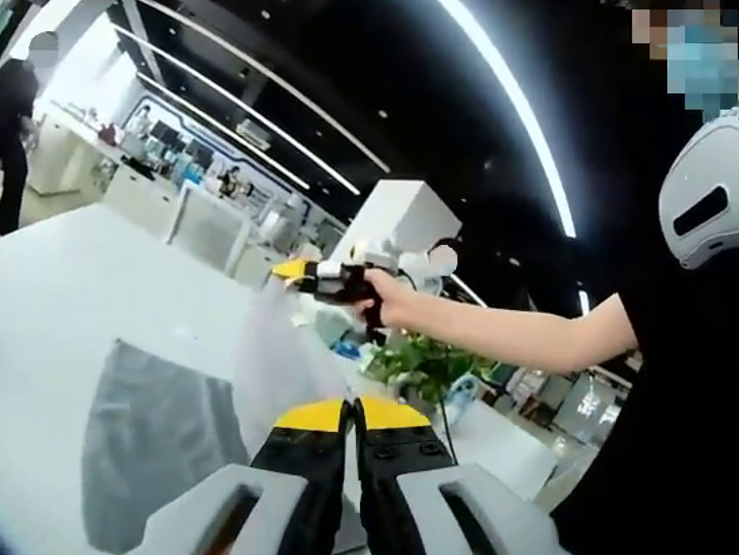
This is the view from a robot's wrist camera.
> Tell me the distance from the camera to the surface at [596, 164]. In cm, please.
167 centimeters, roughly.
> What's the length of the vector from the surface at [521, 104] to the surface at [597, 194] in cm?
Somewhere around 130 centimeters.
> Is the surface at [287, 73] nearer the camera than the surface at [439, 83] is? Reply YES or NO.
NO
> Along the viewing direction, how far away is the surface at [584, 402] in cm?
It's roughly 454 centimeters from the lens.
